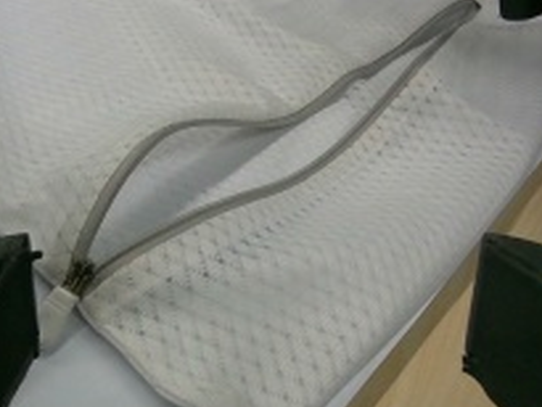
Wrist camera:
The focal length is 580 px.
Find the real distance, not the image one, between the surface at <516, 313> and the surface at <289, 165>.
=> approx. 18.2 cm
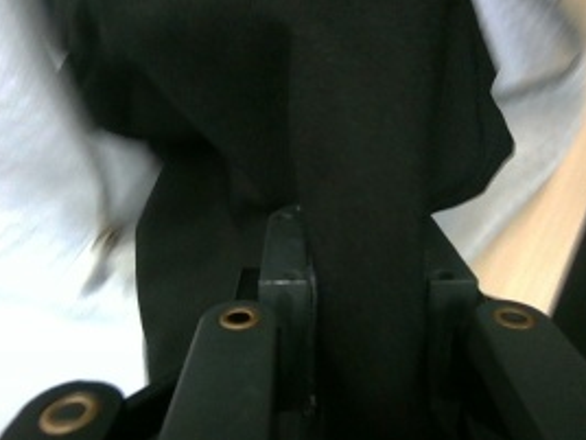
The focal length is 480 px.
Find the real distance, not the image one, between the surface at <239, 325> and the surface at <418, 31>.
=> approx. 6.3 cm
